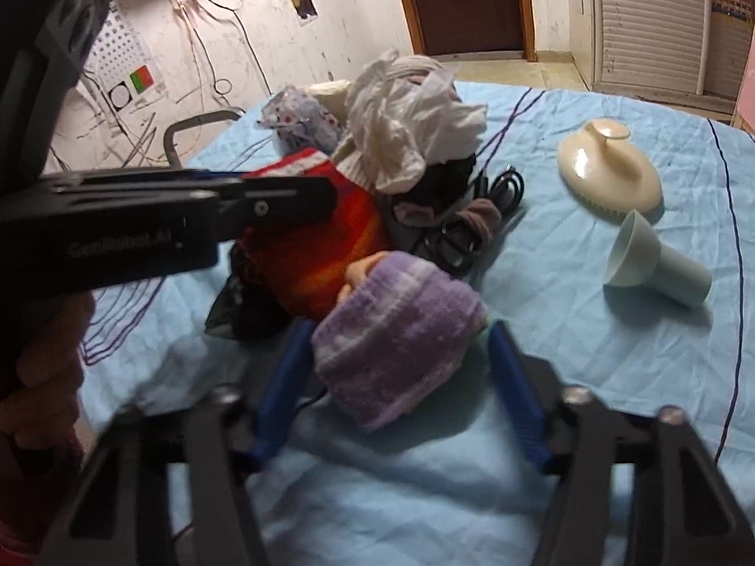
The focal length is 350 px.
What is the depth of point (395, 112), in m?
0.148
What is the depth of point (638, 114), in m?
0.208
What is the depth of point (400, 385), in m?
0.102
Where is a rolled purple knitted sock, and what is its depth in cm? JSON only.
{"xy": [394, 334], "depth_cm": 10.1}
